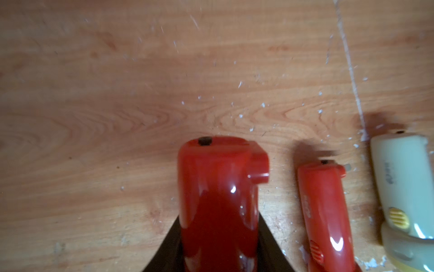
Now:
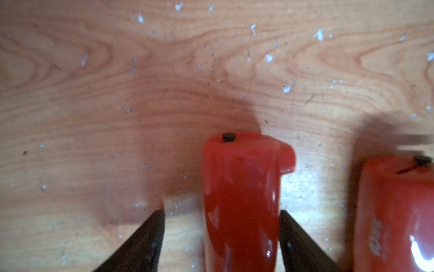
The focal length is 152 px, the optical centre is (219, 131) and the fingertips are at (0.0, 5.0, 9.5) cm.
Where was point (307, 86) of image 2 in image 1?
[261, 127]
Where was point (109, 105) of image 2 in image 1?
[164, 141]
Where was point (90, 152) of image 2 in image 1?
[151, 166]
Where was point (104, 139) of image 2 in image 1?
[159, 158]
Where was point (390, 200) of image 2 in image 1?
[308, 181]
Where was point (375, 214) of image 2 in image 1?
[306, 193]
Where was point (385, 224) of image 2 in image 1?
[308, 196]
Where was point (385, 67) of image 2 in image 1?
[298, 117]
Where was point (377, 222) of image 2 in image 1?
[305, 196]
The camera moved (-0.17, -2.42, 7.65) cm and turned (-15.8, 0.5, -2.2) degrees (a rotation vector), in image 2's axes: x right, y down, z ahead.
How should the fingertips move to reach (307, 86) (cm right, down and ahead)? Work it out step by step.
Match in image 1: (261, 127)
Lens distortion: small
With the camera's turn undone = (261, 127) rotated by (15.8, -0.5, 2.2) degrees = (262, 85)
Disparity in x = 262 - 307 = -45 px
Pixels from centre = 262 - 219 = 43 px
Depth = (focal length * move right - pixels from centre * move ahead) / disparity = (152 * (-0.17) - 43 * 7.65) / (-45) = (-25.84 - 328.95) / (-45) = -354.79 / (-45) = 7.9 cm
Right of the camera = (x - centre x) * depth / focal length = (307 - 219) * 7.9 / 152 = 4.6 cm
Down from the camera = (y - centre y) * depth / focal length = (86 - 131) * 7.9 / 152 = -2.3 cm
From the fingertips = (right, down, depth) - fingertips = (4.6, -2.3, 7.9) - (0.0, 5.0, 9.5) = (4.6, -7.3, -1.6) cm
If I closed now, would that point be between the fingertips? no
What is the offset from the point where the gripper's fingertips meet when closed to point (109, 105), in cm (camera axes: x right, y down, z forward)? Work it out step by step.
Match in image 1: (164, 141)
Lens distortion: small
With the camera's turn undone = (164, 141) rotated by (15.8, -0.5, 2.2) degrees = (162, 96)
Disparity in x = 162 - 109 = 53 px
Pixels from centre = 162 - 219 = -57 px
Depth = (focal length * move right - pixels from centre * move ahead) / disparity = (152 * (-0.17) - (-57) * 7.65) / 53 = (-25.84 - (-436.05)) / 53 = 410.21 / 53 = 7.7 cm
Right of the camera = (x - centre x) * depth / focal length = (109 - 219) * 7.7 / 152 = -5.6 cm
Down from the camera = (y - centre y) * depth / focal length = (105 - 131) * 7.7 / 152 = -1.3 cm
From the fingertips = (right, down, depth) - fingertips = (-5.6, -1.3, 7.7) - (0.0, 5.0, 9.5) = (-5.6, -6.3, -1.8) cm
If I closed now, would that point be between the fingertips? no
